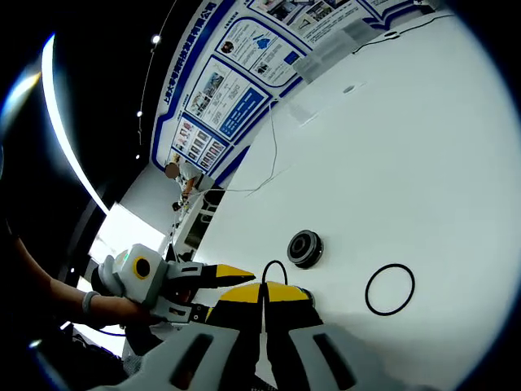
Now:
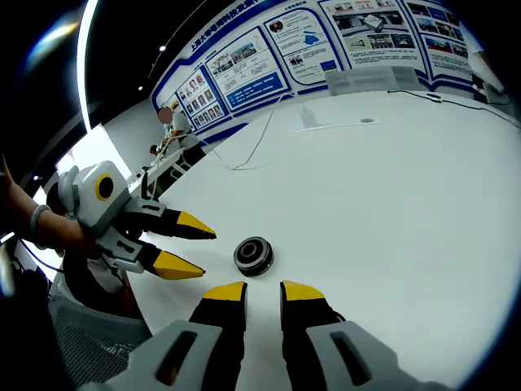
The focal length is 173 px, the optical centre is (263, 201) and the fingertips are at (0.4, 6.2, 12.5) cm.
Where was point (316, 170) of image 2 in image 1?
[327, 153]
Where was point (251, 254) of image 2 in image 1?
[302, 247]
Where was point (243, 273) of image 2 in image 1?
[300, 266]
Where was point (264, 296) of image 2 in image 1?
[327, 280]
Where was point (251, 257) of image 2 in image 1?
[303, 250]
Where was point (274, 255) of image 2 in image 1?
[323, 240]
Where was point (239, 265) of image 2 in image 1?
[294, 261]
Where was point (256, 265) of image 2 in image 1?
[308, 256]
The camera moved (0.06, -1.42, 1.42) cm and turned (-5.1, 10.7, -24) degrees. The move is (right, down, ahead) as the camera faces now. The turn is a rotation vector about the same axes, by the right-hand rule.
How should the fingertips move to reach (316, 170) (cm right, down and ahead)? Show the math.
Match in image 1: (327, 153)
Lens distortion: small
Corrected for the turn = (327, 153) rotated by (5.1, -10.7, 24) degrees = (310, 163)
Shift in y = 163 − 170 = -7 px, too small to triangulate
Estimated depth ≈ 28.3 cm
Right of the camera ≈ 9.0 cm
Down from the camera ≈ -5.2 cm
From the fingertips = (right, down, depth) − fingertips = (9.0, -5.2, 28.3) − (0.4, 6.2, 12.5) = (8.6, -11.4, 15.8) cm
Between the fingers? no
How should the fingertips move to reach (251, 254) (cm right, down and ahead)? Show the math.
Match in image 1: (302, 247)
Lens distortion: small
Corrected for the turn = (302, 247) rotated by (5.1, -10.7, 24) degrees = (251, 236)
Shift in y = 236 − 254 = -18 px
Pixels from centre = 236 − 201 = 35 px
Depth = (focal length × move down − pixels from centre × move ahead) / shift = (173 × (-1.42) − 35 × 1.42) / (-18) = (-245.66 − 49.7) / (-18) = -295.36 / (-18) = 16.4 cm
Right of the camera ≈ -1.2 cm
Down from the camera ≈ 5.2 cm
From the fingertips = (right, down, depth) − fingertips = (-1.2, 5.2, 16.4) − (0.4, 6.2, 12.5) = (-1.6, -1.0, 3.9) cm
Between the fingers? no
